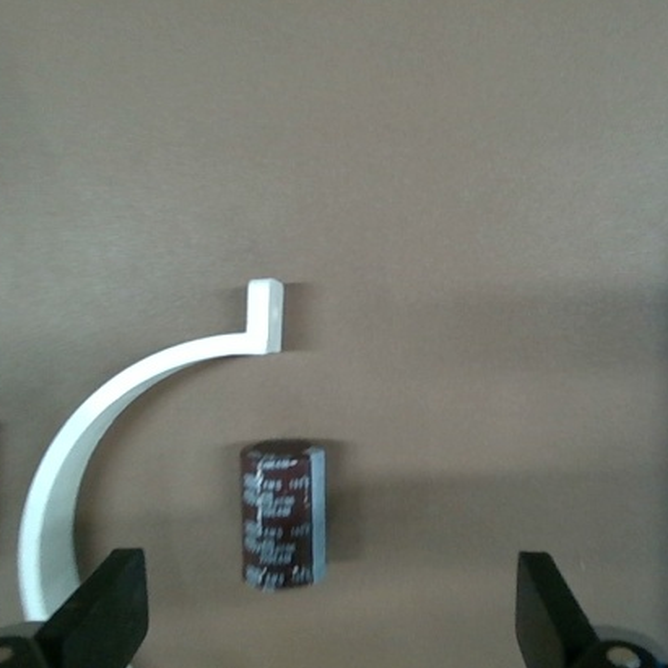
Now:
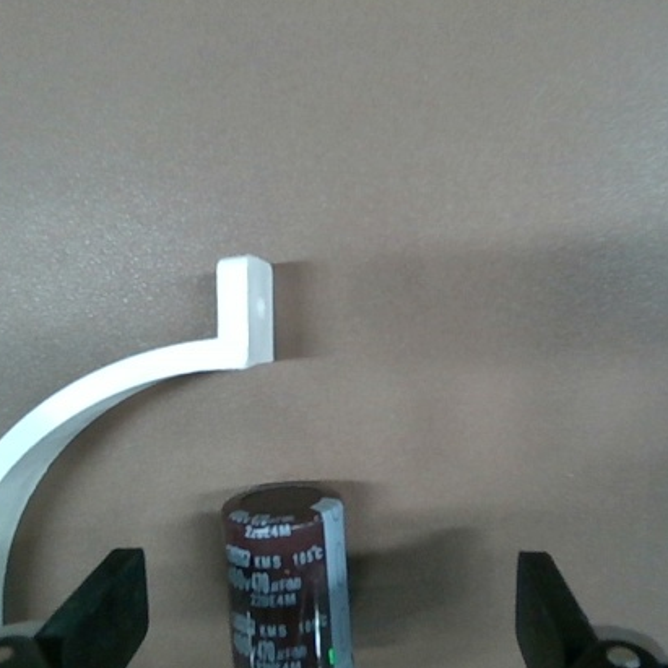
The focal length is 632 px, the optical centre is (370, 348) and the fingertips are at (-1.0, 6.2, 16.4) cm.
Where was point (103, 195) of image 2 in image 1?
[166, 228]
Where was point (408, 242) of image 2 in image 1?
[380, 274]
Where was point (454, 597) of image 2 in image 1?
[401, 526]
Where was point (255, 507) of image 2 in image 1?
[265, 449]
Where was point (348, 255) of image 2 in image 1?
[337, 281]
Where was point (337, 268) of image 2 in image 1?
[328, 289]
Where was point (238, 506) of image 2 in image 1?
[253, 448]
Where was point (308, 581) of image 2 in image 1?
[299, 500]
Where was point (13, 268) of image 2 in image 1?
[97, 277]
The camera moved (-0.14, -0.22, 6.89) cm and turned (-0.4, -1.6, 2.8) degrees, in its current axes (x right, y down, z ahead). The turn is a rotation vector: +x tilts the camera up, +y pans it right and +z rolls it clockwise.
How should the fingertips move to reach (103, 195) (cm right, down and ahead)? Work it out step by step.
In image 1: (166, 228)
Lens distortion: small
Corrected for the turn = (166, 228) rotated by (0.4, 1.6, -2.8) degrees = (179, 234)
Parallax in x = 179 − 103 = 76 px
Pixels from centre = 179 − 370 = -191 px
Depth = (focal length × move right − pixels from centre × move ahead) / parallax = (632 × (-0.14) − (-191) × 6.89) / 76 = (-88.48 − (-1315.99)) / 76 = 1227.51 / 76 = 16.2 cm
Right of the camera = (x − centre x) × depth / focal length = (103 − 370) × 16.2 / 632 = -6.8 cm
Down from the camera = (y − centre y) × depth / focal length = (195 − 348) × 16.2 / 632 = -3.9 cm
Offset = (right, down, depth) − fingertips = (-6.8, -3.9, 16.2) − (-1.0, 6.2, 16.4) = (-5.8, -10.1, -0.2) cm
Would the fingertips close on that exact spot? no
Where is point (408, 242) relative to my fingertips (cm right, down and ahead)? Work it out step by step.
In image 1: (380, 274)
Lens distortion: small
Corrected for the turn = (380, 274) rotated by (0.4, 1.6, -2.8) degrees = (394, 269)
Parallax in y = 269 − 242 = 27 px
Pixels from centre = 269 − 348 = -79 px
Depth = (focal length × move down − pixels from centre × move ahead) / parallax = (632 × (-0.22) − (-79) × 6.89) / 27 = (-139.04 − (-544.31)) / 27 = 405.27 / 27 = 15.0 cm
Right of the camera = (x − centre x) × depth / focal length = (408 − 370) × 15.0 / 632 = 0.9 cm
Down from the camera = (y − centre y) × depth / focal length = (242 − 348) × 15.0 / 632 = -2.5 cm
Offset = (right, down, depth) − fingertips = (0.9, -2.5, 15.0) − (-1.0, 6.2, 16.4) = (1.9, -8.7, -1.4) cm
Would the fingertips close on that exact spot? no
